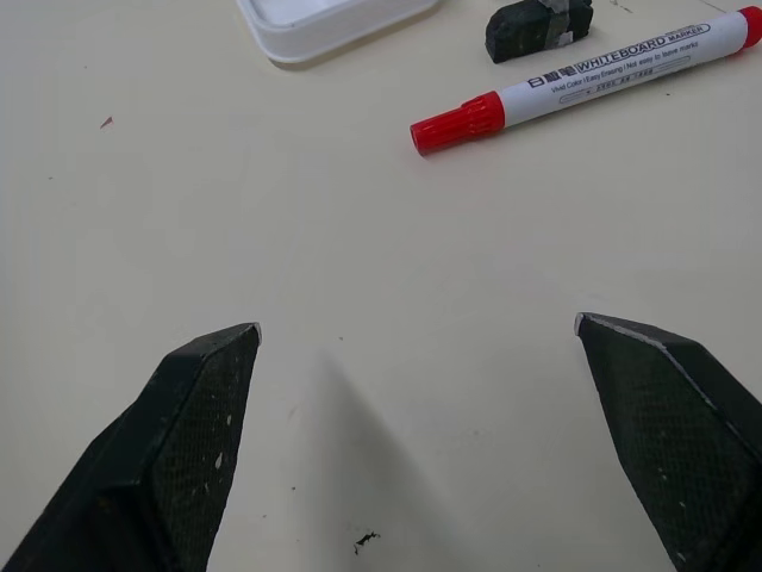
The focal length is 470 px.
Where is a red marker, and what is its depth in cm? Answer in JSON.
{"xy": [582, 79], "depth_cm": 15.5}
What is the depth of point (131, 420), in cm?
6.1
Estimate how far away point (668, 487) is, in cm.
7.1
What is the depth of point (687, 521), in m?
0.067
